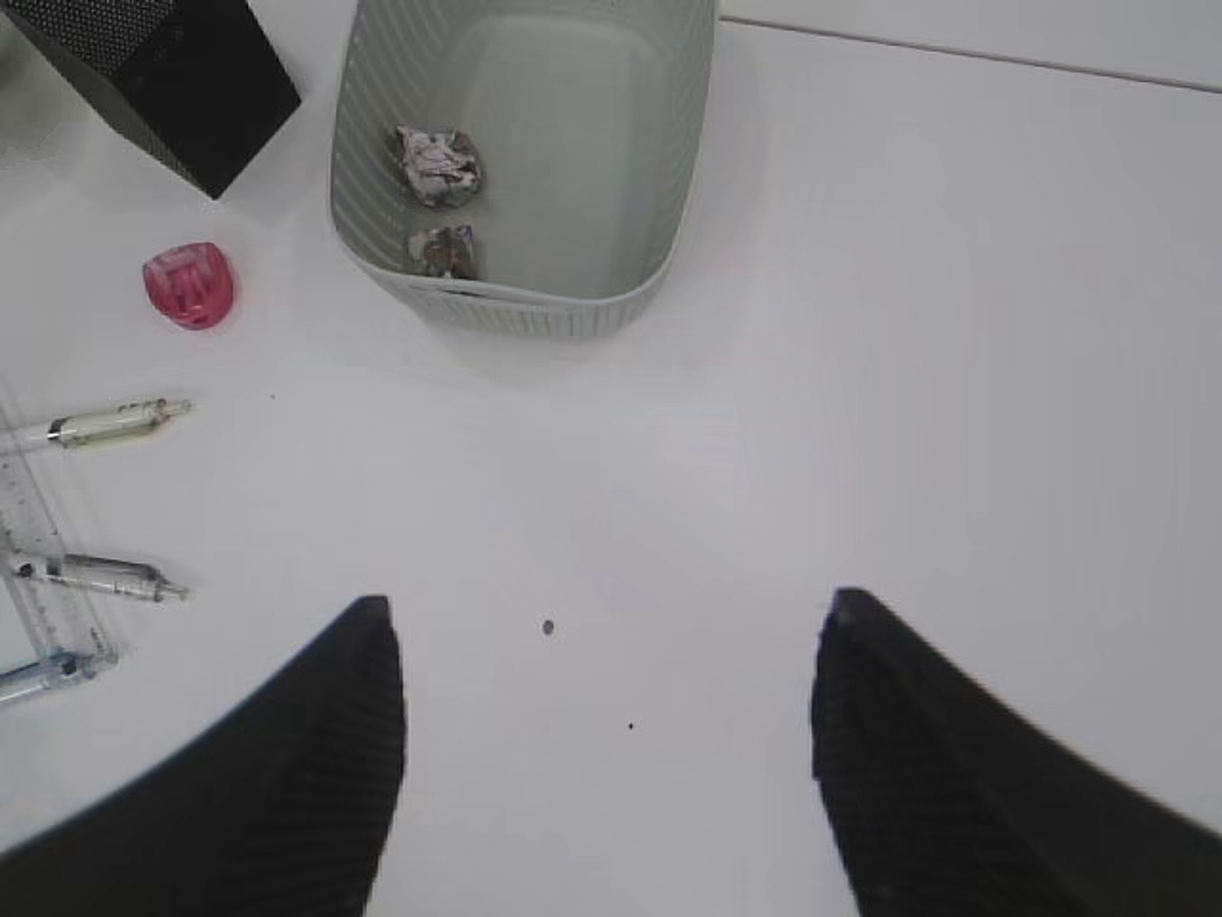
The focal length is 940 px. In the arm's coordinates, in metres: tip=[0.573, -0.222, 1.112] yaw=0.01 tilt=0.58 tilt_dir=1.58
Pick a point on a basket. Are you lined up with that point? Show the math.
Basket: at (579, 96)
Going straight down, the gripper lands at: (592, 577)
Error right in the image ≈ -0.004 m
Error up in the image ≈ 0.253 m
Image right, in the arm's axes = (cos(yaw), sin(yaw)) = (cos(0.01), sin(0.01)) = (1.000, 0.010)
Image up, in the arm's axes = (-sin(yaw), cos(yaw)) = (-0.010, 1.000)
Move = error right · image right + error up · image up = -0.004 · (1.000, 0.010) + 0.253 · (-0.010, 1.000) = (-0.007, 0.253) m
New position = tip + move = (0.573, -0.222) + (-0.007, 0.253) = (0.566, 0.031) m
Distance to move = √((-0.007)² + 0.253²) = 0.253 m
Lined up (within 0.02 m)? 0.253 ≥ 0.02, so no
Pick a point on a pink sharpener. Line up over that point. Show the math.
Pink sharpener: at (188, 281)
Going straight down, the gripper lands at: (592, 577)
Error right in the image ≈ -0.197 m
Error up in the image ≈ 0.146 m
Image right, in the arm's axes = (cos(yaw), sin(yaw)) = (cos(0.01), sin(0.01)) = (1.000, 0.010)
Image up, in the arm's axes = (-sin(yaw), cos(yaw)) = (-0.010, 1.000)
Move = error right · image right + error up · image up = -0.197 · (1.000, 0.010) + 0.146 · (-0.010, 1.000) = (-0.198, 0.144) m
New position = tip + move = (0.573, -0.222) + (-0.198, 0.144) = (0.375, -0.078) m
Distance to move = √((-0.198)² + 0.144²) = 0.245 m
Lined up before moving (within 0.02 m)? 0.245 ≥ 0.02, so no
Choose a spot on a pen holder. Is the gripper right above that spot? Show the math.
Pen holder: at (184, 75)
Going straight down, the gripper lands at: (592, 577)
Error right in the image ≈ -0.179 m
Error up in the image ≈ 0.223 m
Image right, in the arm's axes = (cos(yaw), sin(yaw)) = (cos(0.01), sin(0.01)) = (1.000, 0.010)
Image up, in the arm's axes = (-sin(yaw), cos(yaw)) = (-0.010, 1.000)
Move = error right · image right + error up · image up = -0.179 · (1.000, 0.010) + 0.223 · (-0.010, 1.000) = (-0.181, 0.221) m
New position = tip + move = (0.573, -0.222) + (-0.181, 0.221) = (0.392, -0.001) m
Distance to move = √((-0.181)² + 0.221²) = 0.286 m
Lined up (within 0.02 m)? 0.286 ≥ 0.02, so no
